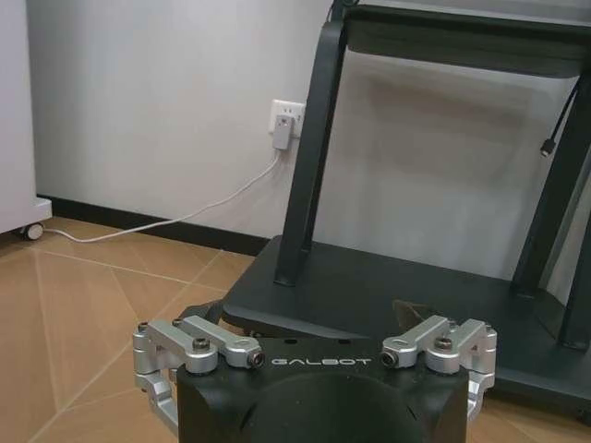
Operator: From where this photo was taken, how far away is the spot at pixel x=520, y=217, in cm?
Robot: approximately 90.7 cm
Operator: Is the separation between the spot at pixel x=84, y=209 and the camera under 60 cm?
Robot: no
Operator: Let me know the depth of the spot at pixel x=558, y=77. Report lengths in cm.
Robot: approximately 75.1 cm
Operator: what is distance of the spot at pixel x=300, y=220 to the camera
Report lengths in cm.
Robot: approximately 67.5 cm
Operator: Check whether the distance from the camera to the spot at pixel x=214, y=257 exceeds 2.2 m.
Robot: no
